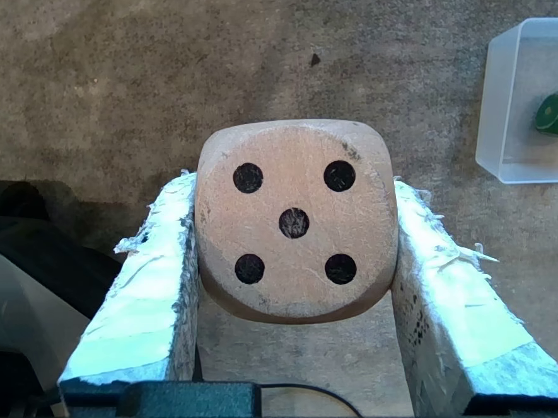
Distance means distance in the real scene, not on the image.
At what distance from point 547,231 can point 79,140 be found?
679mm

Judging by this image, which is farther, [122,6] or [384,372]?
[384,372]

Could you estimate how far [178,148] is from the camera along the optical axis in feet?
1.810

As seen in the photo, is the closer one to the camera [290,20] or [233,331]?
[290,20]

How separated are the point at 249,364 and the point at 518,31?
0.595 metres

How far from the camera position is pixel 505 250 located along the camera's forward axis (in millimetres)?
611

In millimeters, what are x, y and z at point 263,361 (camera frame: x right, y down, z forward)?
(-26, 257, 681)

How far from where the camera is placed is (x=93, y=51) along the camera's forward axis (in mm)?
517

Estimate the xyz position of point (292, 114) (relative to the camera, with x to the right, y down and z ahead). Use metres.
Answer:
(0.017, -0.124, 0.544)

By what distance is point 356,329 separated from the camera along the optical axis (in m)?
0.677

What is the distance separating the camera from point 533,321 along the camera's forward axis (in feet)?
2.145

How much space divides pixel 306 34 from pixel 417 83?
158 mm

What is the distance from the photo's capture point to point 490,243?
604 millimetres

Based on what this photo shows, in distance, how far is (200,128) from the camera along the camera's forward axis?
1.789 feet

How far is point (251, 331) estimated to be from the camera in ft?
2.168

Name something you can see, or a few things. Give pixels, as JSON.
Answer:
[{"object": "beige die", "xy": [296, 221]}]

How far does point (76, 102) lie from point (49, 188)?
0.422 feet
